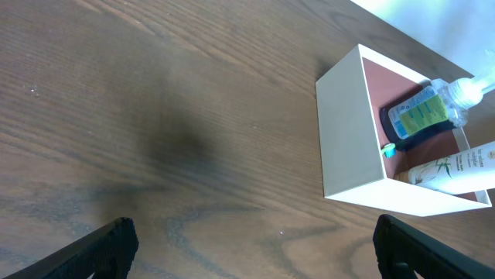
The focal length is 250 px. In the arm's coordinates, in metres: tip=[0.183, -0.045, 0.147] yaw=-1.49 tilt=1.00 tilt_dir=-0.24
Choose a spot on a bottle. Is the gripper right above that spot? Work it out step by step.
Bottle: at (430, 113)
Where the gripper would land: (169, 249)
Gap right in the picture ≈ 0.324 m
Gap up in the picture ≈ 0.185 m
Picture right, in the arm's axes = (cos(yaw), sin(yaw)) = (cos(-1.49), sin(-1.49)) = (0.081, -0.997)
Picture up, in the arm's axes = (-sin(yaw), cos(yaw)) = (0.997, 0.081)
Move = gap right · picture right + gap up · picture up = 0.324 · (0.081, -0.997) + 0.185 · (0.997, 0.081) = (0.211, -0.308) m
New position = tip + move = (0.183, -0.045) + (0.211, -0.308) = (0.394, -0.353) m
Distance to move = √(0.211² + (-0.308)²) = 0.373 m
Lined up (within 0.02 m)? 0.373 ≥ 0.02, so no
